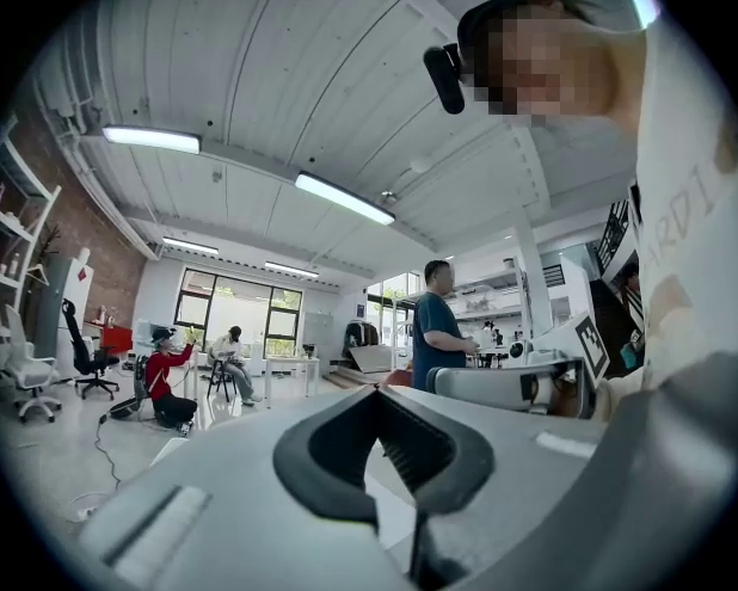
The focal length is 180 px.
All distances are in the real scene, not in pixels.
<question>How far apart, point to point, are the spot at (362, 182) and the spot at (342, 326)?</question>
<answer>The distance separating the spot at (362, 182) and the spot at (342, 326) is roughly 475.4 centimetres.</answer>
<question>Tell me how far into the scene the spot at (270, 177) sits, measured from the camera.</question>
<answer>The camera is separated from the spot at (270, 177) by 155.1 centimetres.</answer>
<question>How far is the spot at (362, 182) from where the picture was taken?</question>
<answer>The spot at (362, 182) lies at roughly 192.1 centimetres from the camera.</answer>
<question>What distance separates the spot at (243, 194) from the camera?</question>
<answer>The camera sees the spot at (243, 194) at a depth of 201.2 centimetres.</answer>
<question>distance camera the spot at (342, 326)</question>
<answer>The spot at (342, 326) appears at a camera distance of 594.9 centimetres.</answer>
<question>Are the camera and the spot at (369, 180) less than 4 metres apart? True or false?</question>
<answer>true</answer>
